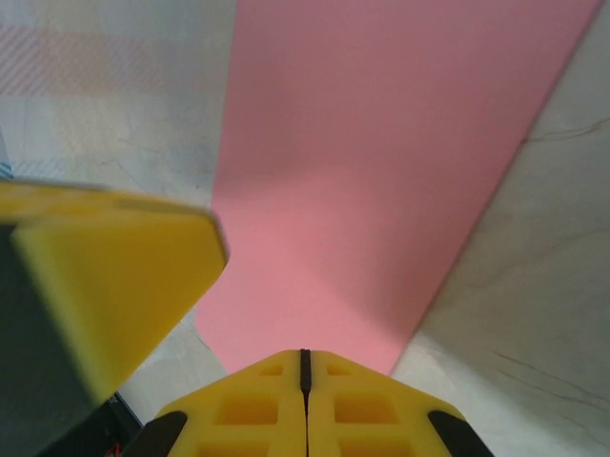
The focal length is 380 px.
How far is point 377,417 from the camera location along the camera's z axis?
70mm

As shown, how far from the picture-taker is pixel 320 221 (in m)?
0.115

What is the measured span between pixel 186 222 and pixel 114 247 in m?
0.017

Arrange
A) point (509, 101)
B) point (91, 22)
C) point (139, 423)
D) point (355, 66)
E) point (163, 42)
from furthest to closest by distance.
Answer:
point (139, 423), point (91, 22), point (163, 42), point (355, 66), point (509, 101)

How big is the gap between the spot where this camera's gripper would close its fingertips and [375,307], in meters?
0.028

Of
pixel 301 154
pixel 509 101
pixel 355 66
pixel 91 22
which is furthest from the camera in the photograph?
pixel 91 22

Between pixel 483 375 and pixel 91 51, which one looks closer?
pixel 483 375

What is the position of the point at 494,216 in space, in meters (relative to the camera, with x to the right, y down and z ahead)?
(0.041, -0.003, 0.079)

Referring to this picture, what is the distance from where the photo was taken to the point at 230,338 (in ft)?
0.573

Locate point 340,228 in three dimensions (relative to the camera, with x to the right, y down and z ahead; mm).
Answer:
(12, 0, 110)

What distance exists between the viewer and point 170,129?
0.546 ft

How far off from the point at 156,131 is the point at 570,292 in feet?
0.555

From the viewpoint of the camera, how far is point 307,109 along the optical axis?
0.353 feet

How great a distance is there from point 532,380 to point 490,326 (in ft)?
0.045

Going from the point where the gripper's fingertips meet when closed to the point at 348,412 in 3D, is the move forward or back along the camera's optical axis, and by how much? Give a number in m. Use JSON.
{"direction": "back", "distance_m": 0.023}

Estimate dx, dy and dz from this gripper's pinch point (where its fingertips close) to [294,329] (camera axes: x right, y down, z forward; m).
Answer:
(-0.004, 0.002, 0.045)

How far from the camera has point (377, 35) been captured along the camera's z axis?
8.7 cm

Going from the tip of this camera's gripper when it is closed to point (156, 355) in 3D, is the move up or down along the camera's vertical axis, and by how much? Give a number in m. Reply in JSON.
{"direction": "down", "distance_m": 0.051}

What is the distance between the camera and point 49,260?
6.1cm

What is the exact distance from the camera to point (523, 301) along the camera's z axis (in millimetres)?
79

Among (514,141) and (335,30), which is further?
(335,30)

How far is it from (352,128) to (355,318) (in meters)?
0.057

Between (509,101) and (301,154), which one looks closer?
(509,101)

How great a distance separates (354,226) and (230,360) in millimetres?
109

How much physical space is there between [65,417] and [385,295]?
78 millimetres

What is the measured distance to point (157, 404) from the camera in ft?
0.926

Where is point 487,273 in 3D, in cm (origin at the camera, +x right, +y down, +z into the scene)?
(4.2, 1.0, 8.3)
